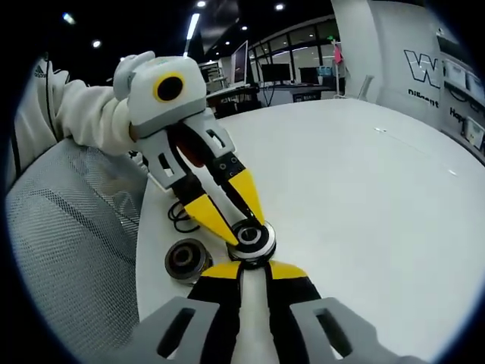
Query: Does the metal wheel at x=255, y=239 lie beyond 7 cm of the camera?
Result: Yes.
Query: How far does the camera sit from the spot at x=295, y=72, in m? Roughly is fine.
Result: 3.39 m.
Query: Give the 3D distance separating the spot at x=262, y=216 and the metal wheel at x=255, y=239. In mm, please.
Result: 20 mm.
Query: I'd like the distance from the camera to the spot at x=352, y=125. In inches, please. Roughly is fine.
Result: 14 in.
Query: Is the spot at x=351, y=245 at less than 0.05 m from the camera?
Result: No.
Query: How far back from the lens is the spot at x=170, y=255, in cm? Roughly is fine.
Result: 12 cm.
